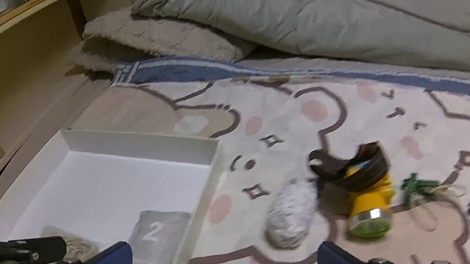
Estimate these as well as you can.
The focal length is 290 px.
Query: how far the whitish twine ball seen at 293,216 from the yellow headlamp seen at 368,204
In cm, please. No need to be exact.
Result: 8 cm
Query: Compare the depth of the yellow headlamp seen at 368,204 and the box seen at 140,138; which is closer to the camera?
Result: the yellow headlamp
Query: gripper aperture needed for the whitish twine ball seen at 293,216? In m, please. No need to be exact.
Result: 0.05 m
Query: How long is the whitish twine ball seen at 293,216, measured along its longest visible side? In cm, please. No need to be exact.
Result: 9 cm
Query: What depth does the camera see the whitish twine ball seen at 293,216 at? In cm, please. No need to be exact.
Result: 30 cm
